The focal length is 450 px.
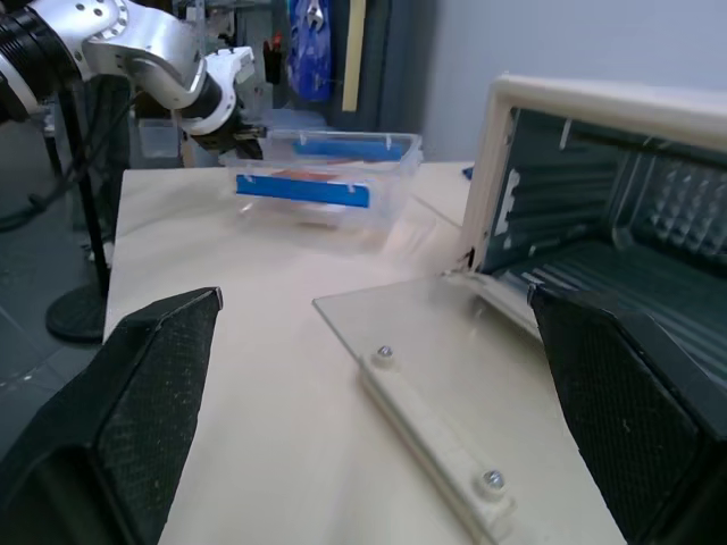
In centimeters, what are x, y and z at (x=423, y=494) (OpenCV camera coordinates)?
(3.4, 11.6, 23.0)

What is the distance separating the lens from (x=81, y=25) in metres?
0.33

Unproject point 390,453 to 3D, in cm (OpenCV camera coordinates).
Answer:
(1.8, 10.3, 25.2)

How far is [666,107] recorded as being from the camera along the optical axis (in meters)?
0.23

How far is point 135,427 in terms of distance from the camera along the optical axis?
63 millimetres

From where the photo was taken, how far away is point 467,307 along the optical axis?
402 mm

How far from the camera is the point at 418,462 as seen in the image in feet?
0.81

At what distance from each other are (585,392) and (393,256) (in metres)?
0.40

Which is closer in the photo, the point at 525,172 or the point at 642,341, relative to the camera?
the point at 642,341

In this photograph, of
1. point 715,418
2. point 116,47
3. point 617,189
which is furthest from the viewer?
point 617,189

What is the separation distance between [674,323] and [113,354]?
0.38 m

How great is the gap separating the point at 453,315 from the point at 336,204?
0.16m

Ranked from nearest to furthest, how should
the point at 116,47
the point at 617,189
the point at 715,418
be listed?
the point at 715,418, the point at 116,47, the point at 617,189

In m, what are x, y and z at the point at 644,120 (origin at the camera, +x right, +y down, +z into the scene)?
(0.156, -0.082, 0.241)

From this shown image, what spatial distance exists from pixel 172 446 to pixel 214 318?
0.03 m

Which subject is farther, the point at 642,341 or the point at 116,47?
the point at 116,47

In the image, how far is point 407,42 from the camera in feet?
3.27

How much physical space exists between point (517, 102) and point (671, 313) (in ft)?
0.66

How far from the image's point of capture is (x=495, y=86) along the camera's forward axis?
1.058 ft

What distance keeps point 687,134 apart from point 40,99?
0.43m

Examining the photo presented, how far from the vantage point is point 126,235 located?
458 millimetres

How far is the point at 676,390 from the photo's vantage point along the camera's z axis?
0.06 m

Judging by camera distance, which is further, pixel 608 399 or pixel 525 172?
pixel 525 172
